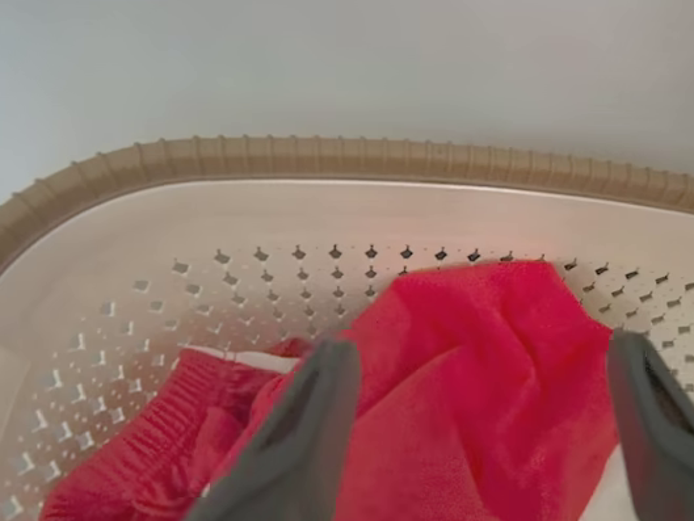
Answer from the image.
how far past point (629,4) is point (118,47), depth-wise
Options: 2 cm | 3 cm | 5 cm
5 cm
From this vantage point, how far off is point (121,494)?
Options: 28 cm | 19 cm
19 cm
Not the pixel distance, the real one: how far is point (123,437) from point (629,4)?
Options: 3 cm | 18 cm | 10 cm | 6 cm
18 cm
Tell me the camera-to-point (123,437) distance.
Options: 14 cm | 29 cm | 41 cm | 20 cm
20 cm
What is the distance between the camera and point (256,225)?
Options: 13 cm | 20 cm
20 cm
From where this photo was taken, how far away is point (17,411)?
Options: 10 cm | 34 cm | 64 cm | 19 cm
19 cm
